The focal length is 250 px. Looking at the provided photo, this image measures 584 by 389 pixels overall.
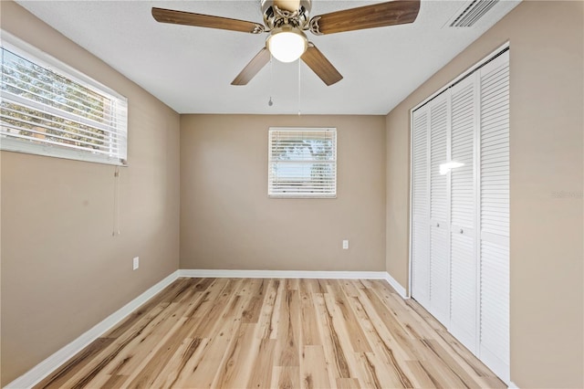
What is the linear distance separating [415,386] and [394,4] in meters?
2.22

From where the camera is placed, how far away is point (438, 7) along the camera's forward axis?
1562 mm

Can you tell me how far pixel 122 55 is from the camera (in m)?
2.14

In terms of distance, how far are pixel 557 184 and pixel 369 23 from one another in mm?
1302

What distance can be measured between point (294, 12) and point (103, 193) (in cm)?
218

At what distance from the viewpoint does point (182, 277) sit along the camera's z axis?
3711 millimetres

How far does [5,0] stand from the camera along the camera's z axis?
4.99 feet

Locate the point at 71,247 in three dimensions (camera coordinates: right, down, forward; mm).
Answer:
(-1705, 406, 1963)

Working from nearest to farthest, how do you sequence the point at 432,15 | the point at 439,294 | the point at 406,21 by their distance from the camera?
1. the point at 406,21
2. the point at 432,15
3. the point at 439,294

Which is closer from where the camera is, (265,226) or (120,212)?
(120,212)

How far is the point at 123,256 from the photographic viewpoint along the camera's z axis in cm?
256

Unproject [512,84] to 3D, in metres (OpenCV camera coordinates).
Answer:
(1.39, -0.70, 1.61)

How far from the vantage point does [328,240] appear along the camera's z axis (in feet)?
12.2

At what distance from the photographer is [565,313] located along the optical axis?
1298mm

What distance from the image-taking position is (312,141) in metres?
3.75

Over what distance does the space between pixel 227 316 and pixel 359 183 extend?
2.44 meters

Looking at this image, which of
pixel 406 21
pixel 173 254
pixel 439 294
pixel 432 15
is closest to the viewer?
pixel 406 21

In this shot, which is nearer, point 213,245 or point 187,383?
point 187,383

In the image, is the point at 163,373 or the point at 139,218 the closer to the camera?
the point at 163,373

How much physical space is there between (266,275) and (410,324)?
198cm

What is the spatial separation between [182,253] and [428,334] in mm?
3223

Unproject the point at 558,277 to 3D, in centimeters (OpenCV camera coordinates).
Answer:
(140, 43, 133)

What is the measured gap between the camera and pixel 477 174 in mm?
1920
